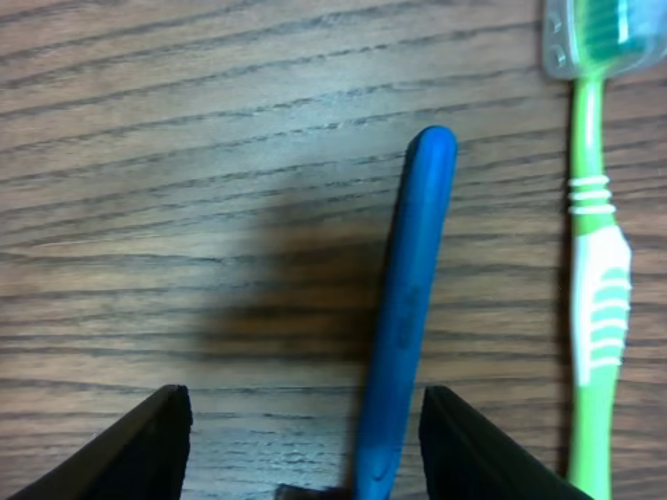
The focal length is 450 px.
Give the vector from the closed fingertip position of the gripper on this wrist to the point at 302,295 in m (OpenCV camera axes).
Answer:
(-0.001, -0.023, 0.024)

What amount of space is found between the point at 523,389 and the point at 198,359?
87 mm

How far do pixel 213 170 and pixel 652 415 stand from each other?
133mm

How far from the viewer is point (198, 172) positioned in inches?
4.53

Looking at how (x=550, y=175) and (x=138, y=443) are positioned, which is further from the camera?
(x=550, y=175)

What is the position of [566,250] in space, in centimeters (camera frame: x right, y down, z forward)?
(6.0, 0.0, 12.1)

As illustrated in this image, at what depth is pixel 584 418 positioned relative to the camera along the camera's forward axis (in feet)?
0.38

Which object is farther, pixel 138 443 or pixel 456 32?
pixel 456 32

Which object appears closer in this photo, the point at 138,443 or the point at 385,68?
the point at 138,443

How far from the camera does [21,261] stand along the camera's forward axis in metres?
0.12

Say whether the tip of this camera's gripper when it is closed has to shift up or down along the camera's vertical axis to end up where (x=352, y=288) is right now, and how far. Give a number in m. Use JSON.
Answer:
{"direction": "up", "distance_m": 0.024}

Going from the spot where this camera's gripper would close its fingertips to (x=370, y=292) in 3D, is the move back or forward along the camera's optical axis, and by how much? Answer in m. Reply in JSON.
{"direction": "forward", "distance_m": 0.025}

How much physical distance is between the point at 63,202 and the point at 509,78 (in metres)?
0.12

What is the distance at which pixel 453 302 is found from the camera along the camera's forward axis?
0.12 metres

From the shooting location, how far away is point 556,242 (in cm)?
12.1

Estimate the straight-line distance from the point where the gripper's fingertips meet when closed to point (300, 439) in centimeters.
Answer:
3.3

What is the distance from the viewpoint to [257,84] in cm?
11.4

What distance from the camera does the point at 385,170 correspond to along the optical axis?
4.62 inches

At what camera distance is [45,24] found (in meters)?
0.11

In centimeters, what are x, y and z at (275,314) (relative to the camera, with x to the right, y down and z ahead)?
(-1.5, 1.7, 11.9)

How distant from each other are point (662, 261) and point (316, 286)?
3.53 inches

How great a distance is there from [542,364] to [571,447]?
2.2cm

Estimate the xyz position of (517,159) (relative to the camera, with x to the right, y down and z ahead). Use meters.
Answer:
(0.047, -0.023, 0.119)

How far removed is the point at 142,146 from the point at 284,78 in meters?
0.04

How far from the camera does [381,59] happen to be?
0.12 meters
